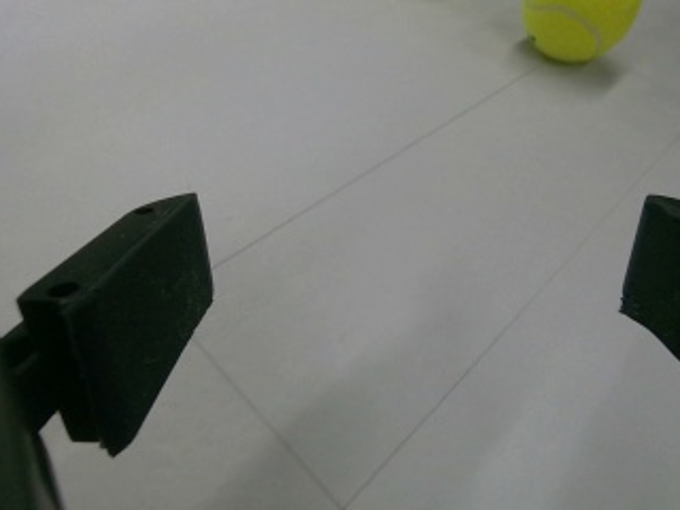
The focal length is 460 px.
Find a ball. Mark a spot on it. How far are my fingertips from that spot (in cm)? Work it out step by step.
Where the fingertips would meet: at (408, 234), depth ~ 10.8 cm
Ball: at (581, 24), depth ~ 25.8 cm
Ahead = object depth - fingertip depth = 25.8 - 10.8 = 15.0 cm
Right of the fingertips ~ 10.4 cm
Down from the fingertips ~ -12.6 cm
Distance = sqrt(ahead**2 + right**2 + down**2) = sqrt(15.0**2 + 10.4**2 + (-12.6)**2) = 22.2 cm
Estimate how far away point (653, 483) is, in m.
0.136
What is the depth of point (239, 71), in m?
0.246
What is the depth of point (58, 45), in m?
0.239
